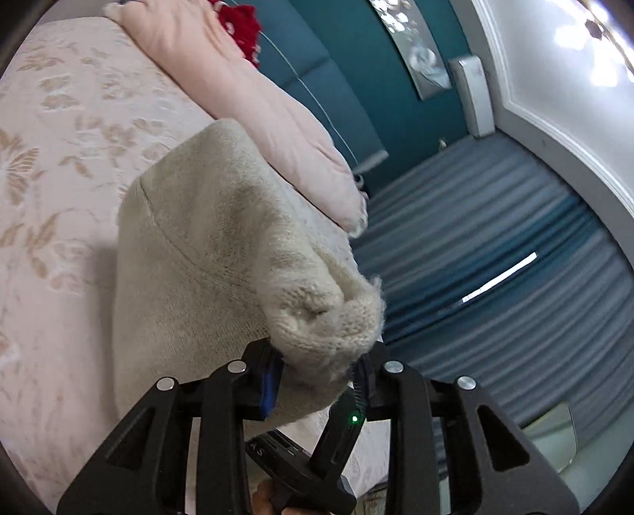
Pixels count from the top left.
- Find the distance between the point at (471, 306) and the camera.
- 133.9 cm
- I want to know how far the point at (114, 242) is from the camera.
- 22.3 cm
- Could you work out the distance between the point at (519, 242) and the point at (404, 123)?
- 141.4 cm
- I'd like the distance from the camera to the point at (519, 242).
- 128.9 cm
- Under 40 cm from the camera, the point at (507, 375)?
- No
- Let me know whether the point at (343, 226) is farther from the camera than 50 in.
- Yes
